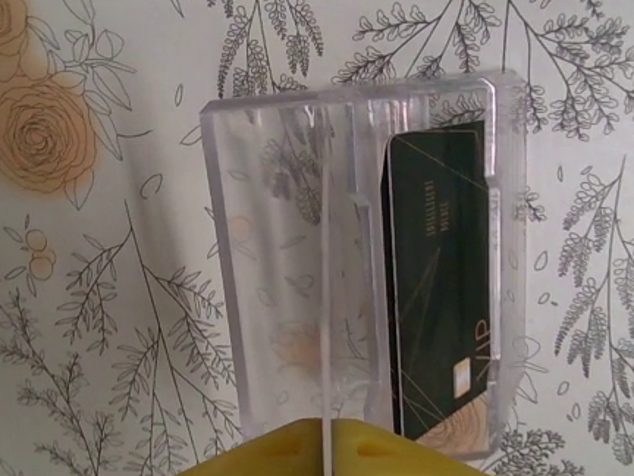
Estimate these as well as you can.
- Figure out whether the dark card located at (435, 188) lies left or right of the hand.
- Right
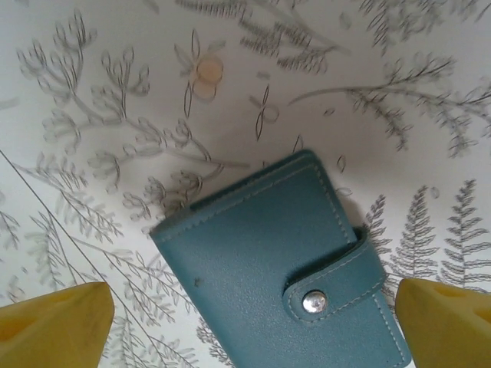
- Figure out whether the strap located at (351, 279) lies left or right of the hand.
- Right
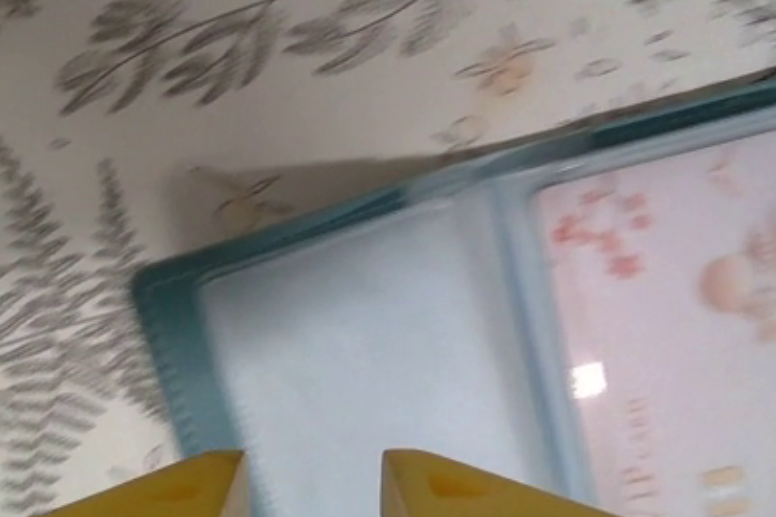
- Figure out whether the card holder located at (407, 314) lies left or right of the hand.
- Right
